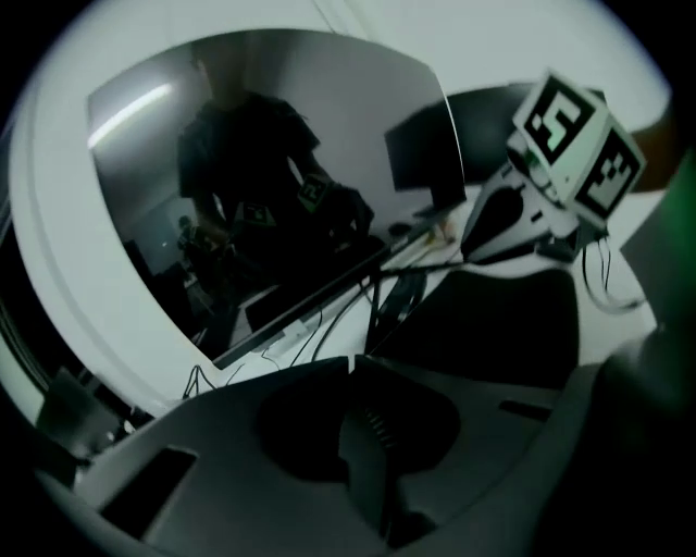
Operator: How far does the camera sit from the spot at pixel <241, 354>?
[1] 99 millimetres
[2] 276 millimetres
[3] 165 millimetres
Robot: [3] 165 millimetres
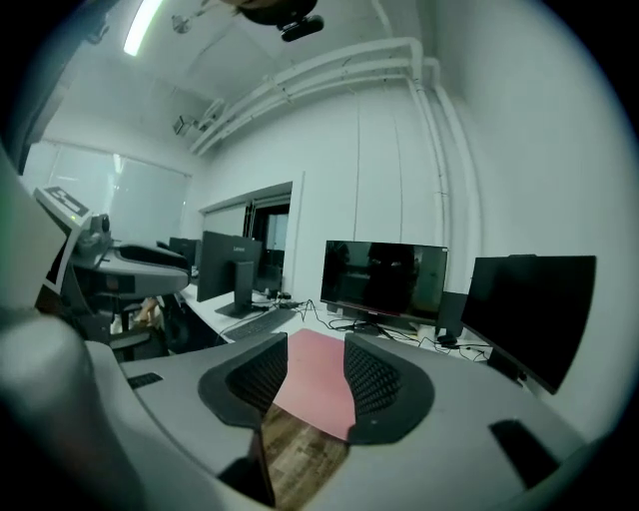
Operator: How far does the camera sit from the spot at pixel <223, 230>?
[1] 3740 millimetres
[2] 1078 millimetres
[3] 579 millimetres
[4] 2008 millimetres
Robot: [4] 2008 millimetres
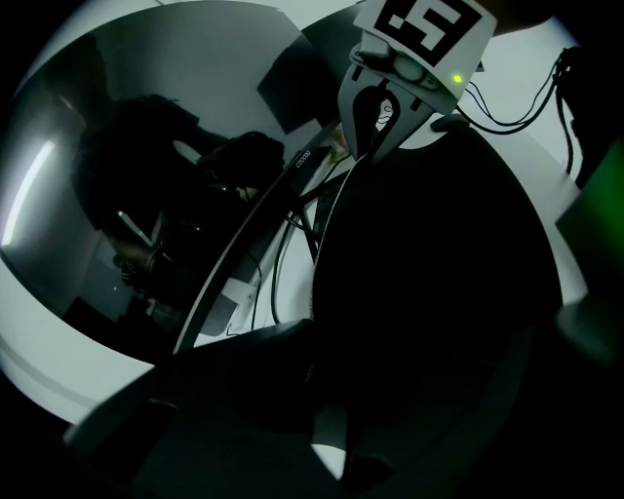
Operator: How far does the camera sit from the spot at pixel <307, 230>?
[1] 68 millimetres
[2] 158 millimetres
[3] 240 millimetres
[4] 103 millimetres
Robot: [3] 240 millimetres
